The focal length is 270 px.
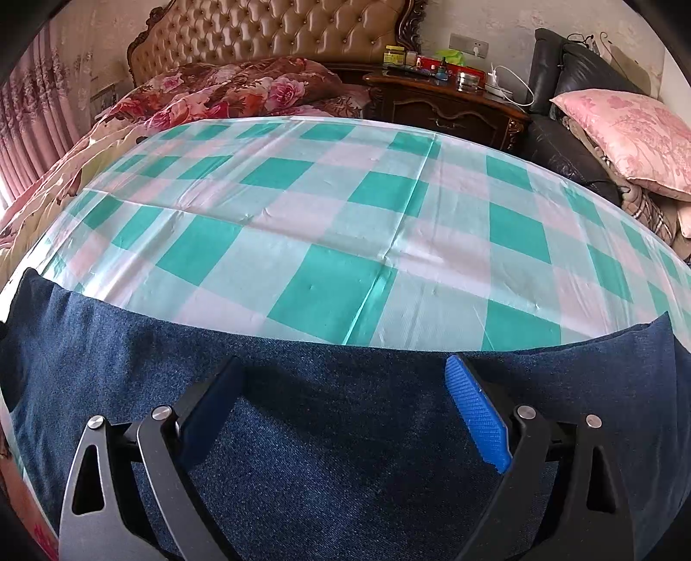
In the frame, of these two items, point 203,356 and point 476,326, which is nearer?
point 203,356

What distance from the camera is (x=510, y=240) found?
0.178 meters

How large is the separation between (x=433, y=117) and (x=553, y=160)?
0.457 meters

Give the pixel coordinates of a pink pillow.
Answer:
(626,133)

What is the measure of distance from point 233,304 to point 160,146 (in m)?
0.430

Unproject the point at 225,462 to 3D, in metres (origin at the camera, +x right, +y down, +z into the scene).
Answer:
(-0.052, 0.074, 0.086)

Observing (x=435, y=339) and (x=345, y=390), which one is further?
(x=435, y=339)

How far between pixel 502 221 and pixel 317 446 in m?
0.210

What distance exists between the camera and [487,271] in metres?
0.158

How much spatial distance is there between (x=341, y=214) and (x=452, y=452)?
168 mm

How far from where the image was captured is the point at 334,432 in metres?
0.093

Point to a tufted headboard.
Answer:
(276, 34)

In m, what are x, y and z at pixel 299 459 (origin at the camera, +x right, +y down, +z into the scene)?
(-0.019, 0.068, 0.087)

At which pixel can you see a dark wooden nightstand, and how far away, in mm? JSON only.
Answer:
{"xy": [440, 108], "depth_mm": 706}

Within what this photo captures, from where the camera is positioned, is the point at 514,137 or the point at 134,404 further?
the point at 514,137

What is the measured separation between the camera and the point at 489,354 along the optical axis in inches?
4.37

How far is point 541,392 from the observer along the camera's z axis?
0.306 ft

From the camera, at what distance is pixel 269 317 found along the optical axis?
0.463ft

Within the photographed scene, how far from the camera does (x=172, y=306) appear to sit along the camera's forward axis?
0.146 metres

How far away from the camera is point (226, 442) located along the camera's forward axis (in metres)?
0.091
